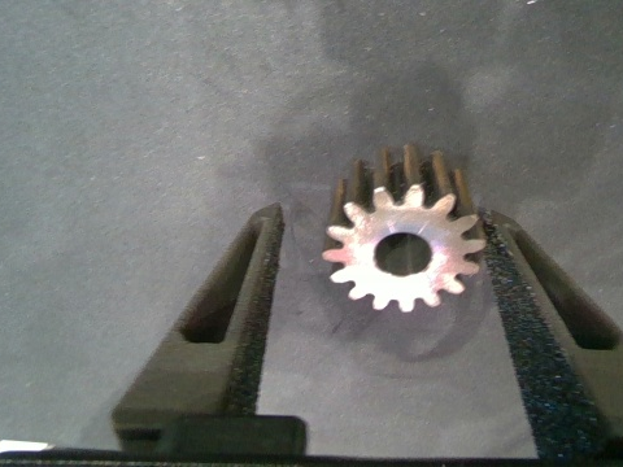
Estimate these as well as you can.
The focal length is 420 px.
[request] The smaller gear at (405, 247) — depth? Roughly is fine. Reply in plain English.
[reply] Depth: 0.11 m.
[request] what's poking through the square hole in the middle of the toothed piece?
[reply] the hole is actually round, and nothing is poking through it.
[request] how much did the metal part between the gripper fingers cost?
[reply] i can't tell its cost from the photo.
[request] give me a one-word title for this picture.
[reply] gear
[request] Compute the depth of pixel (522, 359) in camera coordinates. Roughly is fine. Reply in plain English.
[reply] Maybe 0.09 m.
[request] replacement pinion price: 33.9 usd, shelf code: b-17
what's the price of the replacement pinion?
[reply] 33.9 usd
